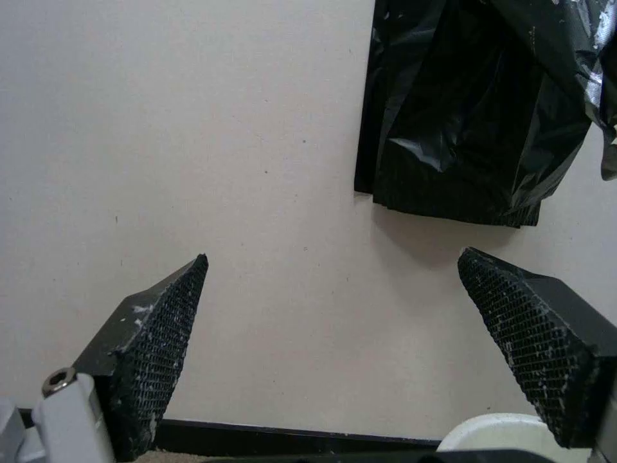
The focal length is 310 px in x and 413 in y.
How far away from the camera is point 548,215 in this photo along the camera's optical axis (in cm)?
51.9

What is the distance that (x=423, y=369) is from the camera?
575 mm

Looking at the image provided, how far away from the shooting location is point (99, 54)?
1.648 feet

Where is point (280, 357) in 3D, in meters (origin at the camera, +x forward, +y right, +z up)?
(0.581, -0.050, -0.171)

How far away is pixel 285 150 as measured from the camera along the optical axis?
51.8 cm

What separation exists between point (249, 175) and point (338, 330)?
0.26 m

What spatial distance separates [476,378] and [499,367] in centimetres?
4.3

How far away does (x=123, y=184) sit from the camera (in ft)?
1.76

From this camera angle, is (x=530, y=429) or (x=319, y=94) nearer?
(x=530, y=429)

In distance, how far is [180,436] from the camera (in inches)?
24.50

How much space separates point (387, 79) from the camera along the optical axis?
484 mm

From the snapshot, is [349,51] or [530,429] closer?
[530,429]

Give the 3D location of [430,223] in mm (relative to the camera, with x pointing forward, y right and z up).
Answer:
(529, 208, 15)

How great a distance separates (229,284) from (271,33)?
0.32m

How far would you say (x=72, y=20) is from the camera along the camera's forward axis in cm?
49.5

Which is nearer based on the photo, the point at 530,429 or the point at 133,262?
the point at 530,429

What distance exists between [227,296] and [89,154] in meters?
0.30

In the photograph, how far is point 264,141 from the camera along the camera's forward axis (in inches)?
20.33

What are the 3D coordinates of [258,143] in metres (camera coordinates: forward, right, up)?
(0.518, -0.082, 0.113)

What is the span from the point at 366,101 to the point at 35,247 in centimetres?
61.9

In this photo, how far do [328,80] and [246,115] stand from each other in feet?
0.46
